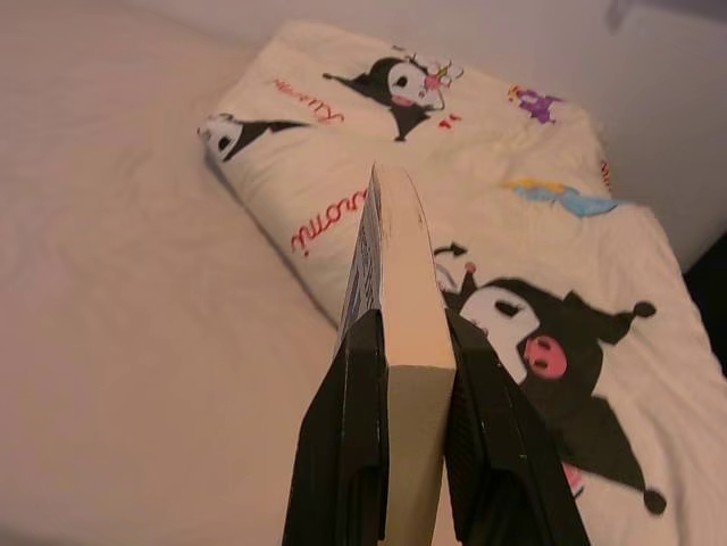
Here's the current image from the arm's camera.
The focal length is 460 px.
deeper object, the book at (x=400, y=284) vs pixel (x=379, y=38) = pixel (x=379, y=38)
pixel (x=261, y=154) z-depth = 54 cm
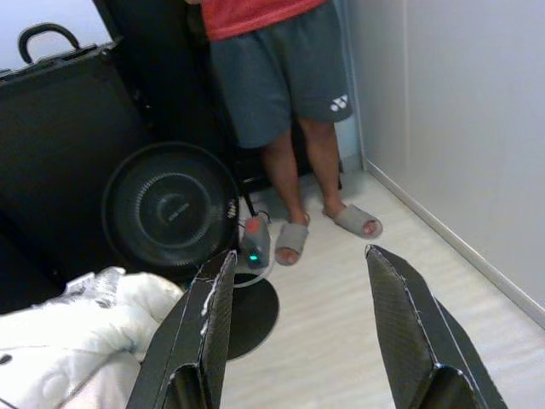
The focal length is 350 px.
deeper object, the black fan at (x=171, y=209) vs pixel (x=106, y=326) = the black fan at (x=171, y=209)
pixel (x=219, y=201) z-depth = 92 cm
